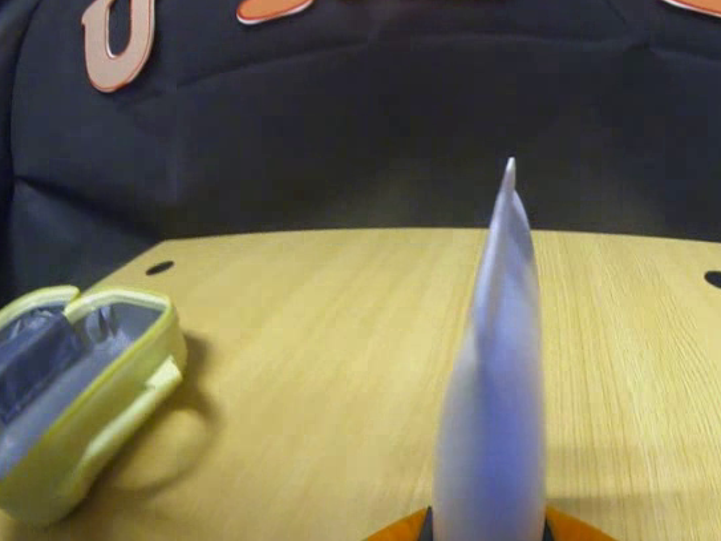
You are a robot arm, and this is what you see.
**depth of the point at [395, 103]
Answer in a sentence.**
The estimated depth of the point at [395, 103] from the camera is 51.6 cm.

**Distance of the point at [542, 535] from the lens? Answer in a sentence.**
The point at [542, 535] lies at roughly 9.3 cm from the camera.

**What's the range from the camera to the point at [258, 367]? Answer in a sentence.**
The depth of the point at [258, 367] is 38.4 cm.

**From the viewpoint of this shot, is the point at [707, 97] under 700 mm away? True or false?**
True.

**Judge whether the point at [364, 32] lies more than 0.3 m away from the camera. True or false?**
True.

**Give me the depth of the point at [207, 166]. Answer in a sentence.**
Measured from the camera, the point at [207, 166] is 66.7 cm away.

